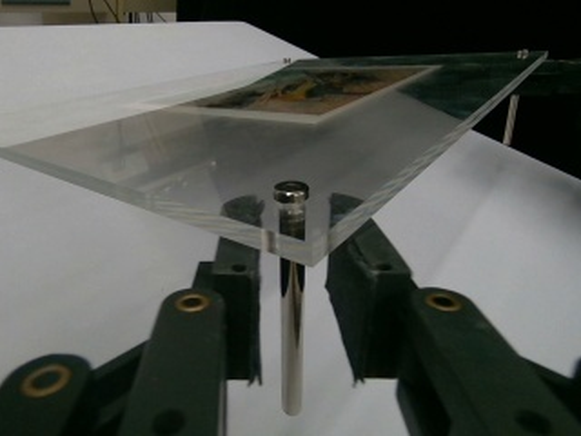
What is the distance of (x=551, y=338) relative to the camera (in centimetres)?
20.4

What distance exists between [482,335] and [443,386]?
0.011m

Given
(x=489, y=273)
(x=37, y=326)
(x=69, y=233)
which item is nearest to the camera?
(x=37, y=326)

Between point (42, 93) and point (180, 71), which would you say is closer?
point (42, 93)

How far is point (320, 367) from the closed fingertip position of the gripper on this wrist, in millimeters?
68

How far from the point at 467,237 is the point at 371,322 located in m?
0.204

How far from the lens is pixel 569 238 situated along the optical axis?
0.287 metres

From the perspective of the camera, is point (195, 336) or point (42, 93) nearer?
point (195, 336)

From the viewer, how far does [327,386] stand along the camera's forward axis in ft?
0.498

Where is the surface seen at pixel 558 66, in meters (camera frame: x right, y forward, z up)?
(0.196, 0.308, 0.112)

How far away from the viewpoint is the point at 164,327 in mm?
63

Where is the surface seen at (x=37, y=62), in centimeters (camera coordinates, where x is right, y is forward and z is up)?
(-21.1, 30.8, 13.0)

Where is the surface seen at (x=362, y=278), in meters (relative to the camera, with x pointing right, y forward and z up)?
(0.014, 0.080, -0.012)

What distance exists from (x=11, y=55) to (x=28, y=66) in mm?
28

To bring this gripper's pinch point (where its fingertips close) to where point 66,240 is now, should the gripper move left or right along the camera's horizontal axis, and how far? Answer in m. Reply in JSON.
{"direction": "left", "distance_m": 0.103}

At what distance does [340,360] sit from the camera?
0.162 meters

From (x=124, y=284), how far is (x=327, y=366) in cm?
9.1

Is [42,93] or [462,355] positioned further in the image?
[42,93]

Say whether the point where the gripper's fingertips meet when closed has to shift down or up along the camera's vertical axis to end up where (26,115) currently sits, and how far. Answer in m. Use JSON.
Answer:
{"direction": "up", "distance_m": 0.076}

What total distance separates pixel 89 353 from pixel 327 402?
0.089 metres

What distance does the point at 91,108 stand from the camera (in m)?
0.272

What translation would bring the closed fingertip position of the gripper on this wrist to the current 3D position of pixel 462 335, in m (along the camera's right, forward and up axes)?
(0.027, -0.050, -0.011)

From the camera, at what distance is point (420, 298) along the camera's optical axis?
0.073 m

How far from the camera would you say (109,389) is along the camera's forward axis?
6.1 centimetres

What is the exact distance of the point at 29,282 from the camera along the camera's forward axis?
15.2cm

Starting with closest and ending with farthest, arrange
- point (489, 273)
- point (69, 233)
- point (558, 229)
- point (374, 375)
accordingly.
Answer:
point (374, 375) < point (69, 233) < point (489, 273) < point (558, 229)

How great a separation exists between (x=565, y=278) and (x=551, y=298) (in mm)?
28
